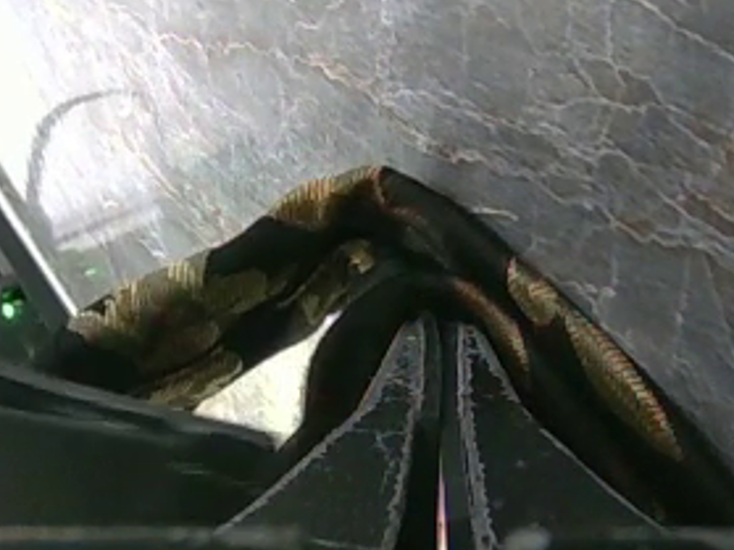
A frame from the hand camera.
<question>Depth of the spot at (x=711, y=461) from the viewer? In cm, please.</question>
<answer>Roughly 12.0 centimeters from the viewpoint.</answer>
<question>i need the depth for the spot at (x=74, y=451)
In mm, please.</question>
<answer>I'd say 123 millimeters.</answer>
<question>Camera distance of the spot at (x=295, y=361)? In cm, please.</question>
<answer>I'd say 23.2 centimeters.</answer>
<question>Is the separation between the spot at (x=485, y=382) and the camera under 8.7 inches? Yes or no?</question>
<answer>Yes.</answer>
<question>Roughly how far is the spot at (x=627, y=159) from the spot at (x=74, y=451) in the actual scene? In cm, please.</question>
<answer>The distance is about 7.1 centimeters.</answer>
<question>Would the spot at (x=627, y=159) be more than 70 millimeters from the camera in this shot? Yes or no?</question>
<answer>Yes.</answer>
